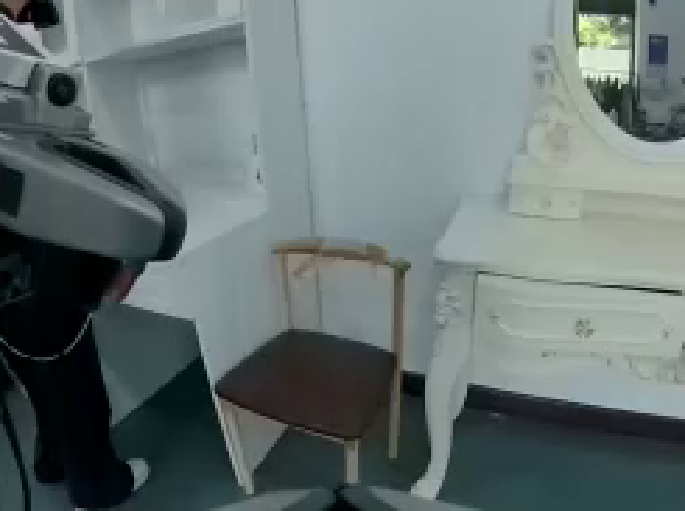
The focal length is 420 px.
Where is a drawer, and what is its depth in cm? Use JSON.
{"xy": [557, 319], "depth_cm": 74.7}
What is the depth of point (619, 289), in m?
0.712
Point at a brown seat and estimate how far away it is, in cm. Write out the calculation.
Pixel: (317, 383)
Opposite edges: (240, 365), (402, 372)
Apparent size = √((402 - 240)² + (372 - 365)²) = 162 px
Actual size ≈ 45.4 cm
Depth = focal length × actual size / apparent size = 420 × 45.4 / 162 = 117.7 cm
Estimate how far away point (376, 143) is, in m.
1.300
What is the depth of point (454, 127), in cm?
117.4
